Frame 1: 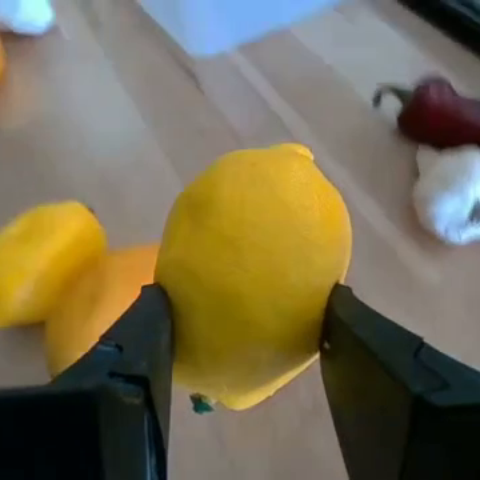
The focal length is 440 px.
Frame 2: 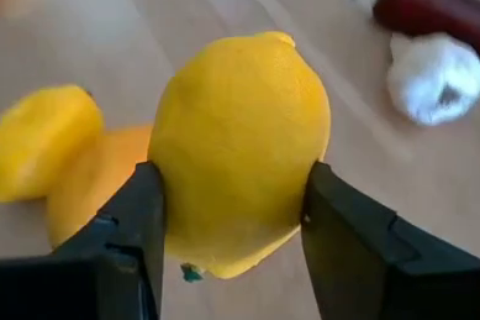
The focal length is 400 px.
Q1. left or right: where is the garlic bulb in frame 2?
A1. Right

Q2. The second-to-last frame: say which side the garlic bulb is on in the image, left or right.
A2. Right

